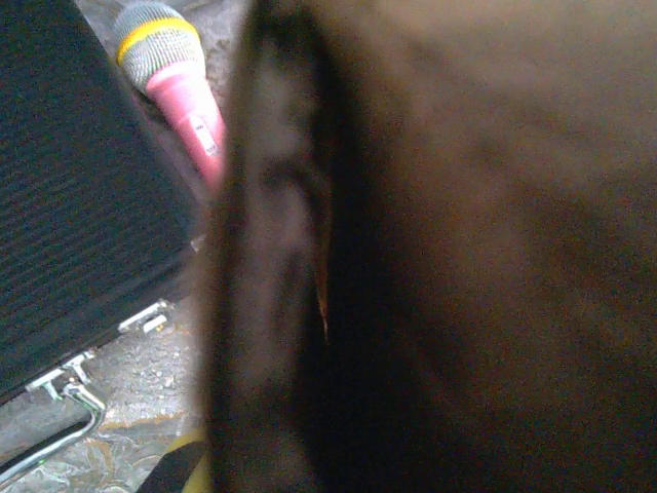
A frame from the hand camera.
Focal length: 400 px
The photo places the pink mic at pixel 176,72 at a depth of 9.3in.
The distance between the lens and point 198,106 is 9.5in.
Seen from the camera, point 481,21 lies at a depth of 6.3in.
